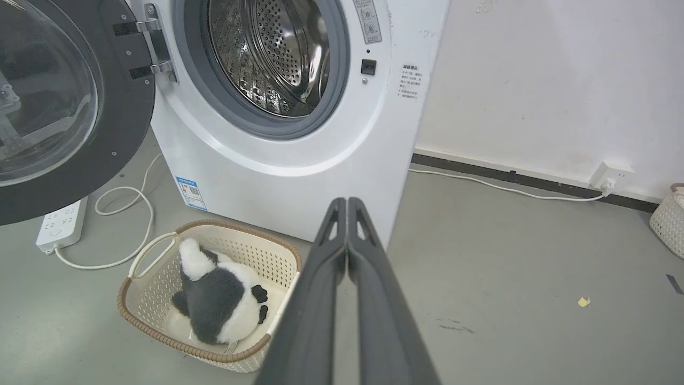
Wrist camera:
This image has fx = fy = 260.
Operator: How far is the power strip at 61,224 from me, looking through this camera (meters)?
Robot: 0.705
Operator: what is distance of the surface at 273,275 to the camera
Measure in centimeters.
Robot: 60.9
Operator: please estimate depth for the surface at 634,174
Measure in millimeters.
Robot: 814
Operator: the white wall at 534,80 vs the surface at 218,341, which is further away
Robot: white wall at 534,80
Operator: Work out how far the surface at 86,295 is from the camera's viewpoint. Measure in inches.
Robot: 22.9
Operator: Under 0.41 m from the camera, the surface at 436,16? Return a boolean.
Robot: True
